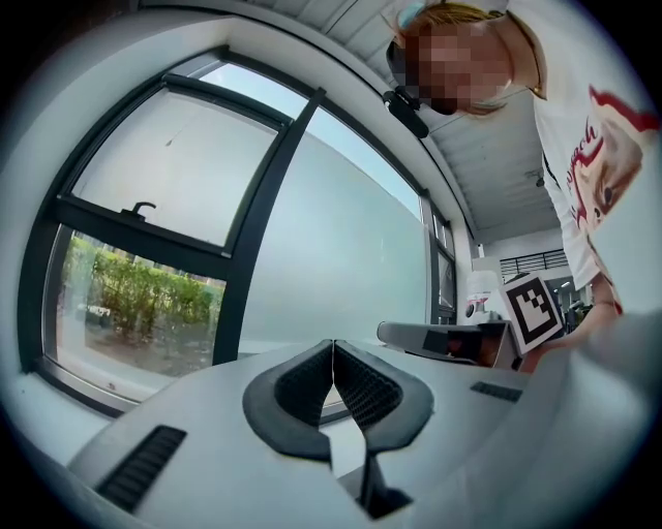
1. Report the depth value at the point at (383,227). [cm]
approximately 111.1 centimeters
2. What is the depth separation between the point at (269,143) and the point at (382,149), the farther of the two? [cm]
approximately 70.2 centimeters
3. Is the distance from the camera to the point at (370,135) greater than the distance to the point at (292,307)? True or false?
true
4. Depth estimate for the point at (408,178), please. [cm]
approximately 160.6 centimeters
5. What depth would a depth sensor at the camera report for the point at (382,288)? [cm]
approximately 100.2 centimeters
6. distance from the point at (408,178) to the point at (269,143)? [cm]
approximately 160.7 centimeters
